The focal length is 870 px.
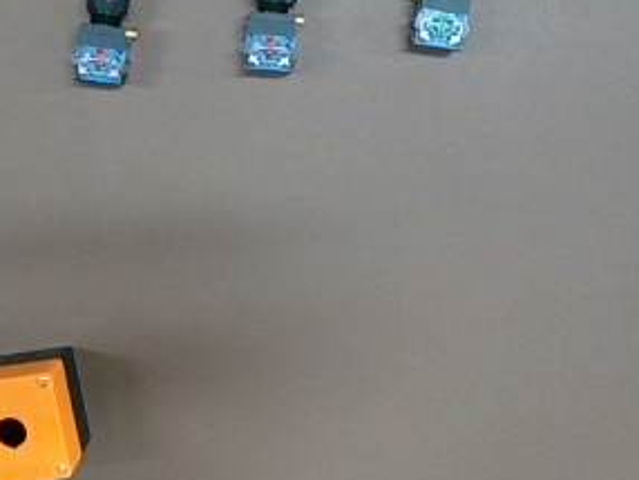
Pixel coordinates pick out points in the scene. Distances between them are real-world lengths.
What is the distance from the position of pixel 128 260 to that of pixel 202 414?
0.430 ft

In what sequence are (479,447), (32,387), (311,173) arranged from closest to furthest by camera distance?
(32,387) < (311,173) < (479,447)

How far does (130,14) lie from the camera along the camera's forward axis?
0.600m

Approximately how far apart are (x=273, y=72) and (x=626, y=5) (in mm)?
251

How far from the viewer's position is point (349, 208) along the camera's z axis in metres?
0.632

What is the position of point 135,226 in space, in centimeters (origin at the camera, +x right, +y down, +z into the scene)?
(-13.6, -1.0, 62.9)

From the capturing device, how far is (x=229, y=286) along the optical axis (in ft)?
2.099

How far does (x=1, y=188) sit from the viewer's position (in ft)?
2.034

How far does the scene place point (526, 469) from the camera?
675mm

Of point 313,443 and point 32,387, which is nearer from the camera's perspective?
point 32,387

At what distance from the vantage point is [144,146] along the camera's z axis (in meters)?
0.618

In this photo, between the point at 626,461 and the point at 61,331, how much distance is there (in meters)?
0.443

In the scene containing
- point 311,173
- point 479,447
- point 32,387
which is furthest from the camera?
point 479,447

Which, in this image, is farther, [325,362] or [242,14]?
[325,362]

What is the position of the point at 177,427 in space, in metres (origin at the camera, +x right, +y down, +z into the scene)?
(-0.109, 0.144, 0.659)

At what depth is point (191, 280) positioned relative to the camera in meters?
0.638

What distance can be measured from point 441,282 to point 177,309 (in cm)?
19.6

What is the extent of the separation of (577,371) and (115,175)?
1.227 ft

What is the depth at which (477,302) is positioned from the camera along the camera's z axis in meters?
0.648

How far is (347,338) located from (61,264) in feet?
0.720

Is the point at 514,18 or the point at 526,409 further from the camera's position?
the point at 526,409

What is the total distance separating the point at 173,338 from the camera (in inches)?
25.43

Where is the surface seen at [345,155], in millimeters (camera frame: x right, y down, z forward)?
(18, -61, 624)
